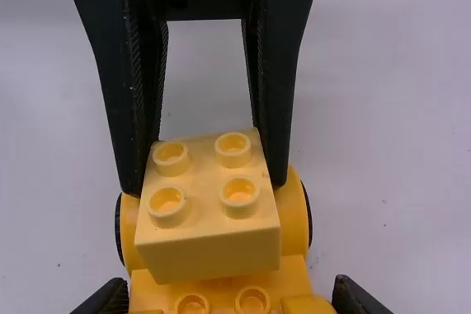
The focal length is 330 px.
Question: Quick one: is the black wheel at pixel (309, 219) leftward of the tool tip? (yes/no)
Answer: no

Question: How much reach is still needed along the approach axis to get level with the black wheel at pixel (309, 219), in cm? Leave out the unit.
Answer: 1.8

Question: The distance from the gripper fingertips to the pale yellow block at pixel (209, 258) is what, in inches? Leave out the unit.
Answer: 0.9

